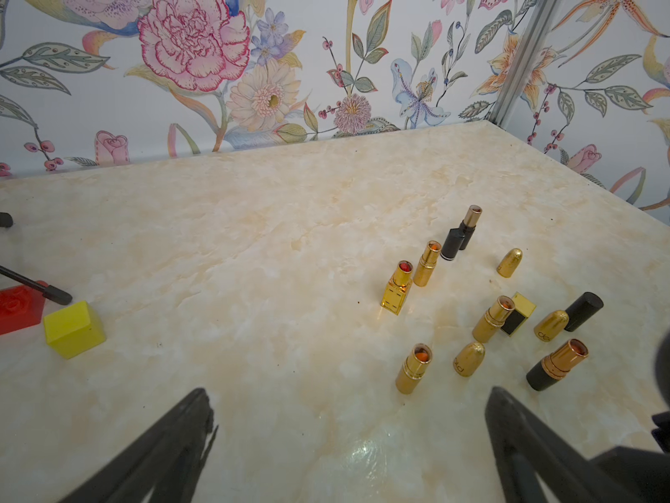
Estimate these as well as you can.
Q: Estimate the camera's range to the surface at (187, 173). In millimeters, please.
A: In this image, the depth of the surface at (187, 173) is roughly 472 mm.
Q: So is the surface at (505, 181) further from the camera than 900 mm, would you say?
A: No.
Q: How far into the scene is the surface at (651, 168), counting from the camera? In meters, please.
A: The z-distance from the camera to the surface at (651, 168) is 0.540 m.
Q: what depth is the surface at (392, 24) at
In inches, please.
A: From the viewpoint of this photo, the surface at (392, 24) is 21.2 in away.
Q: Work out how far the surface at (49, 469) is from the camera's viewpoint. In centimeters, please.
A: Measured from the camera, the surface at (49, 469) is 21.6 cm away.
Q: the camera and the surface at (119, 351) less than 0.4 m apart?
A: Yes.
